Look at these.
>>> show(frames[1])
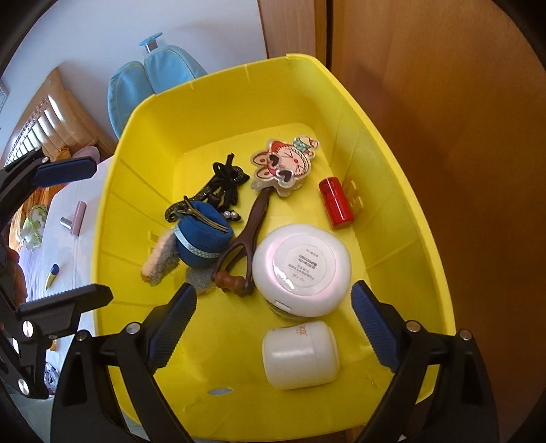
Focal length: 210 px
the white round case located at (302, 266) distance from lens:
164 mm.
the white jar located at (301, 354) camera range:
137 mm.
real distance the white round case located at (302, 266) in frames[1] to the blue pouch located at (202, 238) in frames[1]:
88 mm.
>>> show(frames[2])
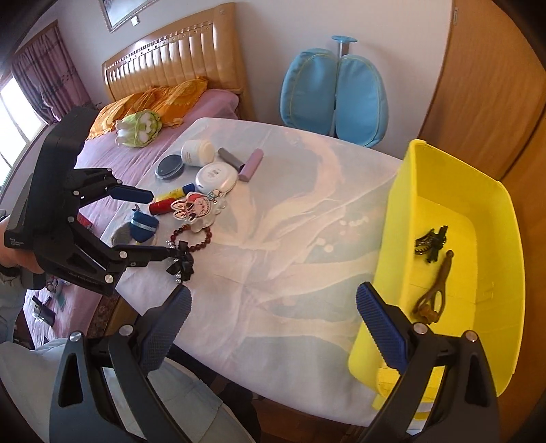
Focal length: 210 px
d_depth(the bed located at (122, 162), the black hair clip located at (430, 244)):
620 mm.
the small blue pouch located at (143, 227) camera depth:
312 mm.
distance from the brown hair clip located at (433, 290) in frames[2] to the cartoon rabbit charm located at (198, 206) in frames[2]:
388 mm.
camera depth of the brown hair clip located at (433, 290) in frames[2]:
226 mm.
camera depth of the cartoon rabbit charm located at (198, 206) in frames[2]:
326 mm.
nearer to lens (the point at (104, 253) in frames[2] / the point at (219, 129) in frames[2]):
The point at (104, 253) in frames[2].
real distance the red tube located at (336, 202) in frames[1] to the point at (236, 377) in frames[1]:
220 mm.
